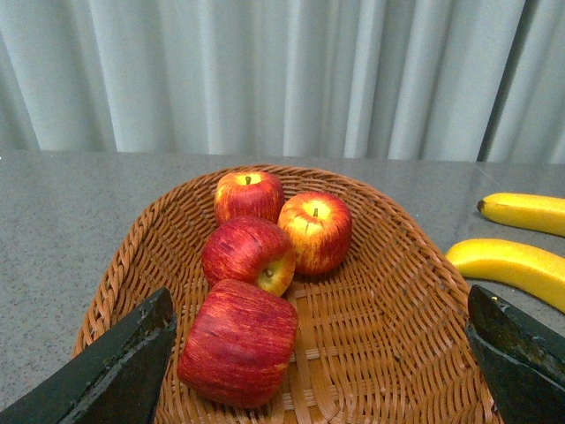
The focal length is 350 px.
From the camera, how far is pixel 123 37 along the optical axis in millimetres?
538

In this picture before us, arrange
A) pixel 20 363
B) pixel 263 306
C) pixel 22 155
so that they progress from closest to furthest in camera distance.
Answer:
pixel 263 306, pixel 20 363, pixel 22 155

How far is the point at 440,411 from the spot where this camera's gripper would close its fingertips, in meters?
0.154

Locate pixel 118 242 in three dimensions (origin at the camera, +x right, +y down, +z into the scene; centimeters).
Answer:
(-17.8, 2.7, 38.3)

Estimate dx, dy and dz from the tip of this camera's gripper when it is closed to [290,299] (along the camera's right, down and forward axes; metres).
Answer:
(-0.002, 0.048, 0.198)

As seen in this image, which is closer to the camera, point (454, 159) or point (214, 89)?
point (214, 89)

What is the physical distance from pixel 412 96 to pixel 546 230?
28.7cm

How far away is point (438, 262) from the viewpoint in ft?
0.836

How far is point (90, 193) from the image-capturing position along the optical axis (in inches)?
18.93

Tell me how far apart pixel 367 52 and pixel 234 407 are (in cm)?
52.0

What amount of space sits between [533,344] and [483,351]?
1.5 centimetres

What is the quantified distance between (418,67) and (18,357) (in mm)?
611

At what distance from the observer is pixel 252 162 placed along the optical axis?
0.604 m

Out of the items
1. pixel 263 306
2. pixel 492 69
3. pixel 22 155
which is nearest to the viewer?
pixel 263 306

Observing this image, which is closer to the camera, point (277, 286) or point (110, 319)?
point (110, 319)

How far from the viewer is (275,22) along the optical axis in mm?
544

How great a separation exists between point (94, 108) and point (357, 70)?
468 mm

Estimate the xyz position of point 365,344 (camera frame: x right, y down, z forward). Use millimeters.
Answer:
(62, 94, 260)

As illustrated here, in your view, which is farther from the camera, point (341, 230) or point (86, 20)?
point (86, 20)

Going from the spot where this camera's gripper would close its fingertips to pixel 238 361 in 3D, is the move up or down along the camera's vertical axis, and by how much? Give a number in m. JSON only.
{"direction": "down", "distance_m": 0.054}

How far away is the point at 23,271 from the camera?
0.338m

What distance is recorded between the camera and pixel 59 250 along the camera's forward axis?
1.208 feet

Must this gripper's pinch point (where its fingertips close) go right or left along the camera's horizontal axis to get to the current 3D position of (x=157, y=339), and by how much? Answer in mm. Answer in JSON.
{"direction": "left", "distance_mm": 39}

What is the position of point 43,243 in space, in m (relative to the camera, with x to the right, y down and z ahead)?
(-0.259, 0.028, 0.379)

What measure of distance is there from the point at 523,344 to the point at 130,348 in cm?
8.5

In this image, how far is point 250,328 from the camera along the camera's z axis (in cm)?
18.9

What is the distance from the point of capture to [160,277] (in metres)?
0.282
